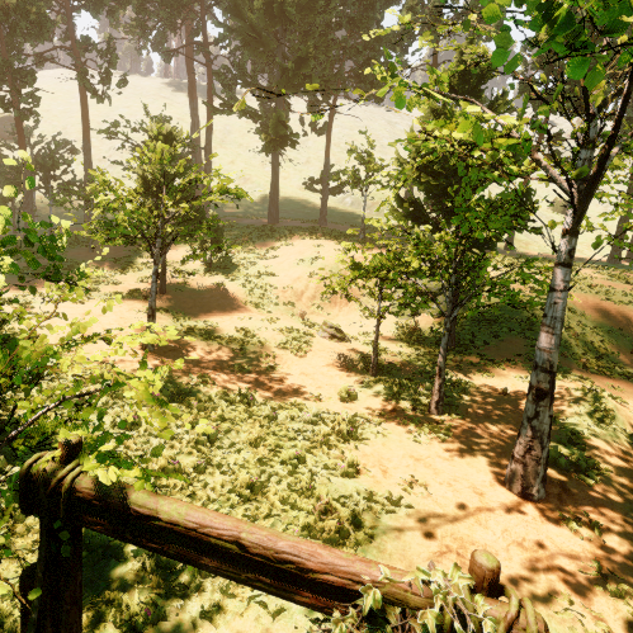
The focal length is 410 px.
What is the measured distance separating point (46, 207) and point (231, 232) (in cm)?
2538

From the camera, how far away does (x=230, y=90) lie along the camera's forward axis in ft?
107

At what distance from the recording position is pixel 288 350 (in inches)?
685

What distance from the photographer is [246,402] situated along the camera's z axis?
13.0m

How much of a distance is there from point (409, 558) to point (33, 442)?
6281 mm

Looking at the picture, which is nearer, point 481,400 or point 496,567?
point 496,567

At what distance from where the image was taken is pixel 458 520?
8.64 meters

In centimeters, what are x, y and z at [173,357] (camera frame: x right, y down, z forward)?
(-536, 146, 1506)

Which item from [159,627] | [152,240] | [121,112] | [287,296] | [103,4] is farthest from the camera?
[121,112]

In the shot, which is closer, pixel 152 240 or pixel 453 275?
pixel 453 275

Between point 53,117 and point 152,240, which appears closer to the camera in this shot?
point 152,240

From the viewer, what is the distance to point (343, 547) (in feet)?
24.3

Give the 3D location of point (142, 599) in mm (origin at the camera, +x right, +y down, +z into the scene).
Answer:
(-2439, 3915, 5904)

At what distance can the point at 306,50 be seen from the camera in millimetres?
28306

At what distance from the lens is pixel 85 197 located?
27.2 metres

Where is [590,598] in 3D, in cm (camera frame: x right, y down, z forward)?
(464, 475, 748)

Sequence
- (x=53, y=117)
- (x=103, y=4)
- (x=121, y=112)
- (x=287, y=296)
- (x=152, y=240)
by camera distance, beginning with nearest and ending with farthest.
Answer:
(x=152, y=240) → (x=287, y=296) → (x=103, y=4) → (x=53, y=117) → (x=121, y=112)

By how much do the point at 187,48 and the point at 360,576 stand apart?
4575 cm

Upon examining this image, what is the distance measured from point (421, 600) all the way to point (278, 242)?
2809 centimetres

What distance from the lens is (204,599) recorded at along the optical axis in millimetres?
6184

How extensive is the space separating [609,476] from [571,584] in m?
4.51

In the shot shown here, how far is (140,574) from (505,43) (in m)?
8.77

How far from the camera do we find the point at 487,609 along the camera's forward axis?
257 centimetres
